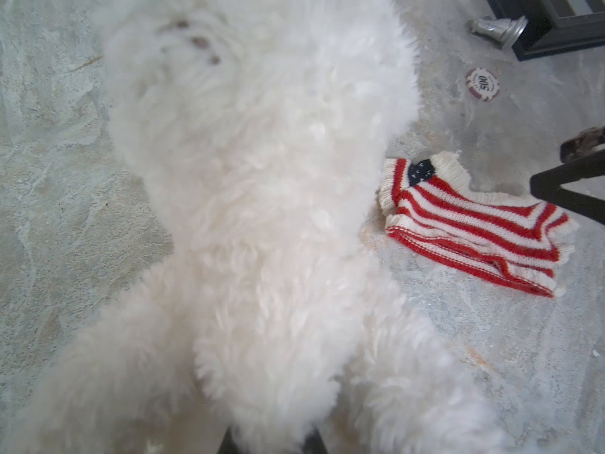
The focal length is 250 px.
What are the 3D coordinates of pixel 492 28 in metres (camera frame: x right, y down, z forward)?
(0.223, -0.220, 0.348)

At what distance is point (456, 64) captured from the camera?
0.338 metres

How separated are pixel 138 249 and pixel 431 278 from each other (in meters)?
0.263

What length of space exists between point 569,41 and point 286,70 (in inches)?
19.70

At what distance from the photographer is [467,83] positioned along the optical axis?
0.333 metres

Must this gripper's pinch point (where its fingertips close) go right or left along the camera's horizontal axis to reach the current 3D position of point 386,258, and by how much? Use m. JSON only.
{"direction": "right", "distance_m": 0.089}

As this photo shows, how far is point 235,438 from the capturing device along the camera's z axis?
0.188 ft

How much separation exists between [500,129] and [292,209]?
35.9 cm

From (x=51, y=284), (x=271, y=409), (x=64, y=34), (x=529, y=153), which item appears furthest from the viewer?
(x=529, y=153)

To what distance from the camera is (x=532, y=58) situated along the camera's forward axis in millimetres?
372

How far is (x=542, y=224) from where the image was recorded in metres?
0.275

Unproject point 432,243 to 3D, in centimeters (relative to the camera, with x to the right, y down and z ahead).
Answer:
(12.0, 1.6, 25.5)

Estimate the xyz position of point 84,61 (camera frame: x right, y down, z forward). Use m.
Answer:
(-0.206, -0.146, 0.224)

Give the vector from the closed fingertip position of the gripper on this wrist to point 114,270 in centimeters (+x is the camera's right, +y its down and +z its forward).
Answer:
(-13.8, -2.3, 9.5)

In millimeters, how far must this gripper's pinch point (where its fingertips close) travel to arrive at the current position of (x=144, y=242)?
165

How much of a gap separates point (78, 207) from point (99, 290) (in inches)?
2.71

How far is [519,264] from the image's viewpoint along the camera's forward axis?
0.269 m

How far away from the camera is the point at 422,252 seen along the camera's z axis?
254 mm

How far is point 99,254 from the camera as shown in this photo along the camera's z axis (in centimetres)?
18.5

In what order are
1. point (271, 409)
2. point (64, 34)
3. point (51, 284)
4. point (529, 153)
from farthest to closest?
1. point (529, 153)
2. point (64, 34)
3. point (51, 284)
4. point (271, 409)

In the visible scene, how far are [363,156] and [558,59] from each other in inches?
18.44

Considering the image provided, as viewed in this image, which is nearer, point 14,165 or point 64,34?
point 14,165

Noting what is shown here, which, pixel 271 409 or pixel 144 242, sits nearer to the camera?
pixel 271 409

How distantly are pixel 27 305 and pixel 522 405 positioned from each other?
0.421 metres

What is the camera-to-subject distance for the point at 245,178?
0.059 metres

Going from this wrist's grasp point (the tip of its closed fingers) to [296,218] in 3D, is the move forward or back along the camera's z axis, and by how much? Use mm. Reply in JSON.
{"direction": "back", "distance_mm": 25}
